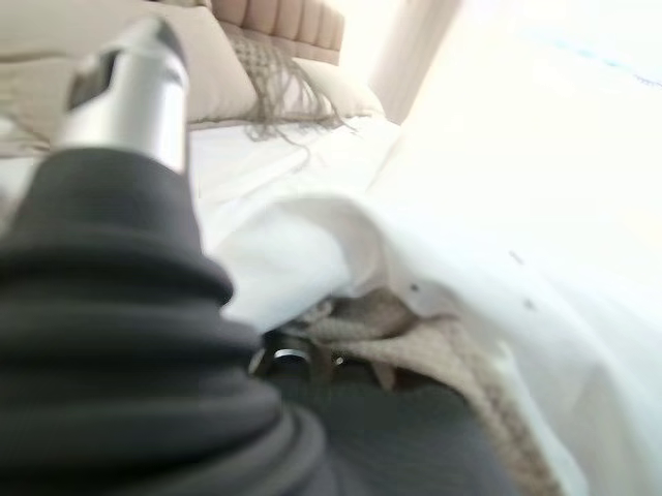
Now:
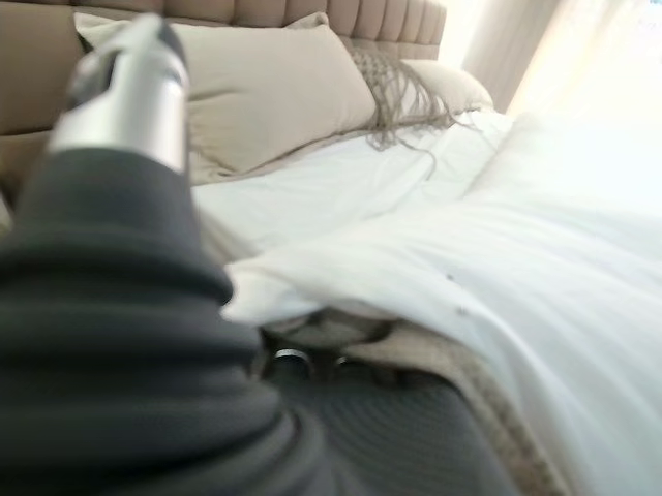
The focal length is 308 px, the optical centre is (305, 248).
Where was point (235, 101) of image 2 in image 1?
[65, 67]
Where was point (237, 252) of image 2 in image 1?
hidden
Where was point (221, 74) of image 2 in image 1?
[51, 36]
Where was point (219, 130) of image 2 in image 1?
[44, 98]
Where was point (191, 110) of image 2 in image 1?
[12, 73]
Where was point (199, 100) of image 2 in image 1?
[21, 63]
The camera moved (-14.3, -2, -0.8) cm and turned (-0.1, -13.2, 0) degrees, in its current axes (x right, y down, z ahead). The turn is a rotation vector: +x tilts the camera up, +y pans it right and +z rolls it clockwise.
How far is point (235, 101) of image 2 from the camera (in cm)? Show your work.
In image 1: (65, 67)
Lens distortion: small
With the camera's turn undone = (65, 67) rotated by (0.1, 13.2, 0) degrees = (163, 90)
Shift in x = 163 - 235 = -72 px
Pixels from centre = 163 - 305 = -142 px
Depth = (focal length · move right - pixels from centre · move ahead) / shift = (308 · (-14.3) - (-142) · (-0.8)) / (-72) = (-4404.4 - 113.6) / (-72) = -4518 / (-72) = 62.8 cm
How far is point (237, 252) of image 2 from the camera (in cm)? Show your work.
In image 1: hidden, so can't triangulate
Depth by eye ≈ 52.5 cm
